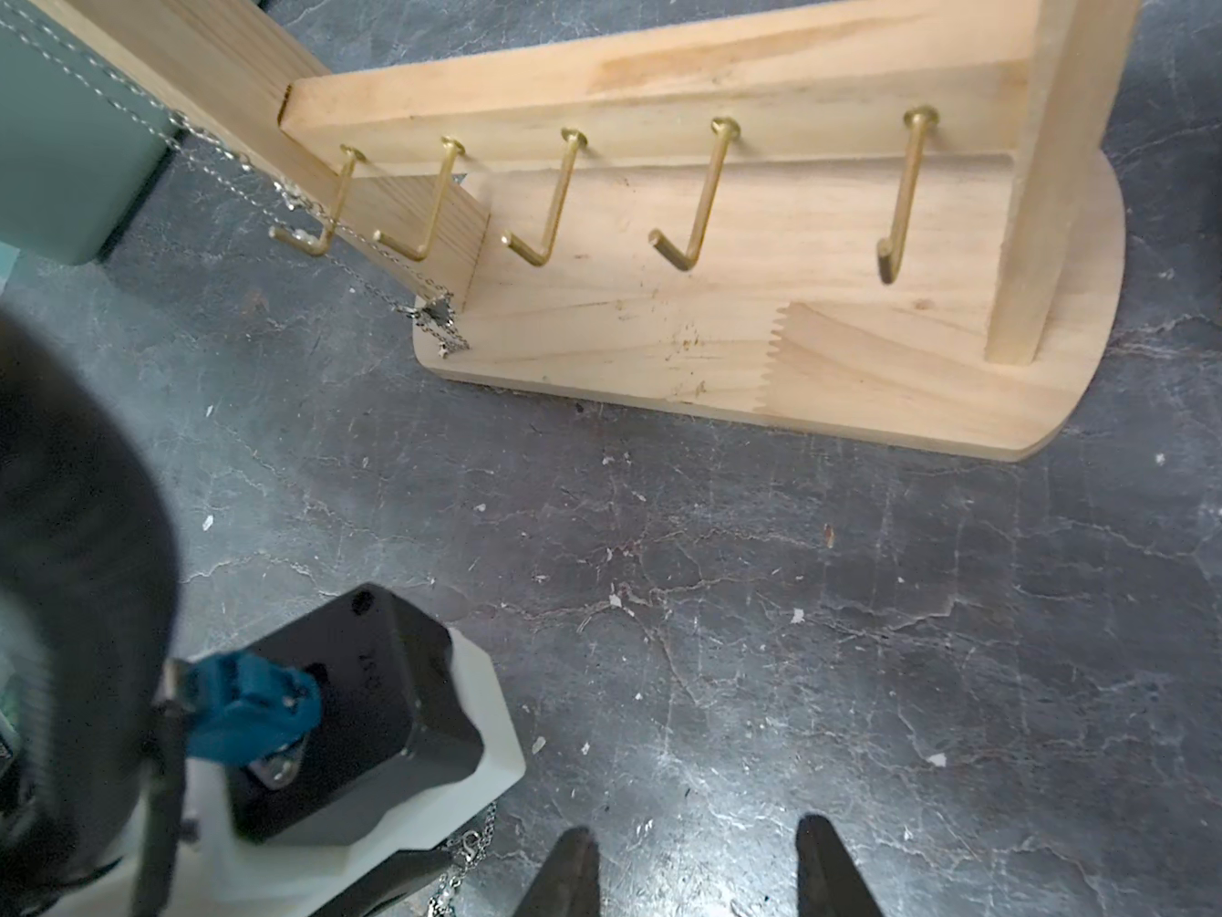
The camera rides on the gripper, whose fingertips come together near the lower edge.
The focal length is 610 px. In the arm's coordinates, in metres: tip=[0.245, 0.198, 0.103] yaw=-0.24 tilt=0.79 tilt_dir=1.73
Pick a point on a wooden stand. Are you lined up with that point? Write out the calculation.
Wooden stand: pixel (825, 333)
Where the gripper would land if lowered straight down: (812, 796)
Gap right in the picture ≈ 0.013 m
Gap up in the picture ≈ 0.129 m
Picture right, in the arm's axes = (cos(yaw), sin(yaw)) = (cos(-0.24), sin(-0.24)) = (0.971, -0.238)
Picture up, in the arm's axes = (-sin(yaw), cos(yaw)) = (0.238, 0.971)
Move = gap right × picture right + gap up × picture up = 0.013 × (0.971, -0.238) + 0.129 × (0.238, 0.971) = (0.043, 0.122) m
Target = tip + move = (0.245, 0.198) + (0.043, 0.122) = (0.288, 0.320) m
Length of the move = √(0.043² + 0.122²) = 0.129 m
Lined up (within 0.02 m)? 0.129 ≥ 0.02, so no
